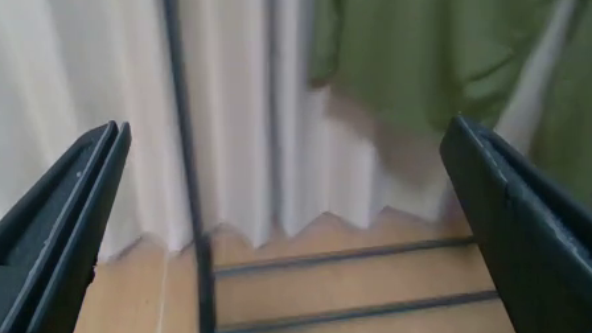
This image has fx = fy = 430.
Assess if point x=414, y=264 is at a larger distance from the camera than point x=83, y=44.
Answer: yes
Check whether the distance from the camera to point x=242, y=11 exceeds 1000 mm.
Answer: no
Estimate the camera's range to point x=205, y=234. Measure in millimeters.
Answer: Somewhere near 1092 mm.
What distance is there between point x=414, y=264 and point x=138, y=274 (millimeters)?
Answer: I get 653 mm.
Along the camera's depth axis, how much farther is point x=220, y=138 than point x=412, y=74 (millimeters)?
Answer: Roughly 223 mm.
